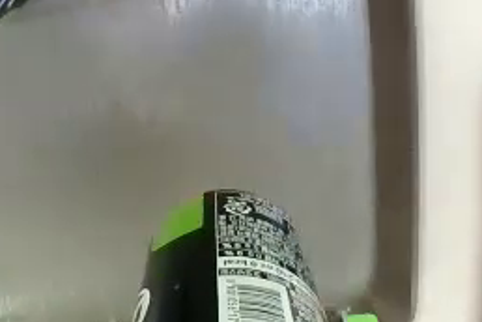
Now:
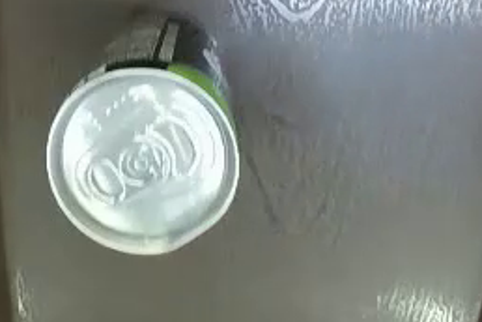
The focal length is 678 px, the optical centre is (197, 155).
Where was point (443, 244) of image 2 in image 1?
[309, 118]
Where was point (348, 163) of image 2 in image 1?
[181, 37]
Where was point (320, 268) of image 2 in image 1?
[178, 154]
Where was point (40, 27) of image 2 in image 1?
out of view
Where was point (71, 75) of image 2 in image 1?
out of view
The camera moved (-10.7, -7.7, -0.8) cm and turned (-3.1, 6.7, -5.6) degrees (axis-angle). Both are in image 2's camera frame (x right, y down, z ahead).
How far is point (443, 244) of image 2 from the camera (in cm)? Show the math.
Same point in image 1: (309, 118)
Lens distortion: too large to triangulate
Depth by eye ≈ 32.9 cm
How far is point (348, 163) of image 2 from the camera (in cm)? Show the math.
Same point in image 1: (181, 37)
Lens distortion: small
With the camera's turn undone = (181, 37) rotated by (3.1, -6.7, 5.6) degrees = (114, -7)
Shift in x = 114 - 348 = -234 px
Pixels from centre = 114 - 197 = -83 px
Depth = (focal length × move right - pixels from centre × move ahead) / shift = (678 × (-10.7) - (-83) × (-0.8)) / (-234) = (-7254.6 - 66.4) / (-234) = -7321 / (-234) = 31.3 cm
